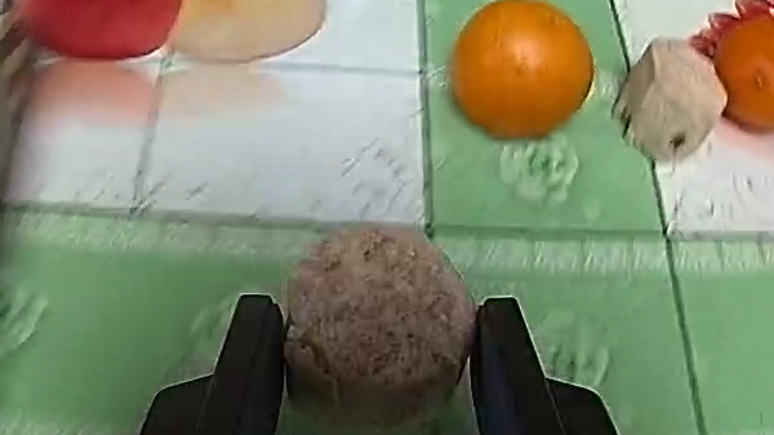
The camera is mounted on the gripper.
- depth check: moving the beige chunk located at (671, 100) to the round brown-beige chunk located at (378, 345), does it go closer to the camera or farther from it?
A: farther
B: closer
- B
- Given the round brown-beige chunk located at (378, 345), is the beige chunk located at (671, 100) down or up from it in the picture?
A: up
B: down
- A
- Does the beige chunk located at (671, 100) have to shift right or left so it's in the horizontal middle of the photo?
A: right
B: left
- B
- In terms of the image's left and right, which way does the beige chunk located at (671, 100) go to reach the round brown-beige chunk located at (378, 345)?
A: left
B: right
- A
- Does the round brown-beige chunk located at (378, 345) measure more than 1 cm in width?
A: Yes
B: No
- A
